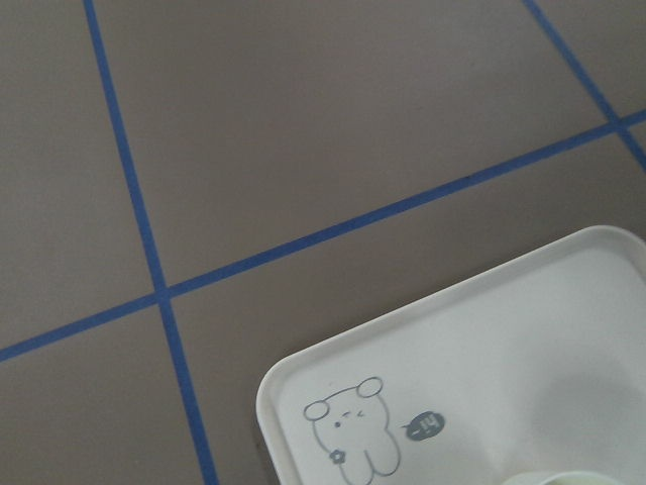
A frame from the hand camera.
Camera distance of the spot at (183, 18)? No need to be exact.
47 centimeters
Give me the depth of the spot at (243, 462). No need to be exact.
33 centimeters
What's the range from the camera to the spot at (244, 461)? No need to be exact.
33 centimeters
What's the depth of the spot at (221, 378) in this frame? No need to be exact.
35 centimeters
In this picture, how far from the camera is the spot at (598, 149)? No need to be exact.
39 centimeters
